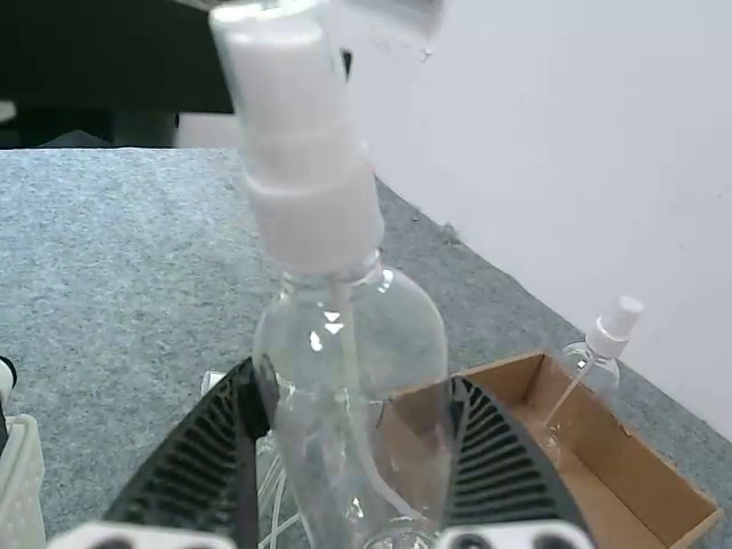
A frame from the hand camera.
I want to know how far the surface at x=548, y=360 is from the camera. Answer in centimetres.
40.4 centimetres
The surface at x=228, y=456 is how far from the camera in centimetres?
9.5 centimetres
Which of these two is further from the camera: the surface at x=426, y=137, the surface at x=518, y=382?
the surface at x=426, y=137
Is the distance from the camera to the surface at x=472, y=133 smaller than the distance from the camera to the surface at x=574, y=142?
no
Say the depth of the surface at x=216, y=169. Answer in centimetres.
65.0 centimetres
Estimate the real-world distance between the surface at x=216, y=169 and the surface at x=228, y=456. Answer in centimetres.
60.5 centimetres
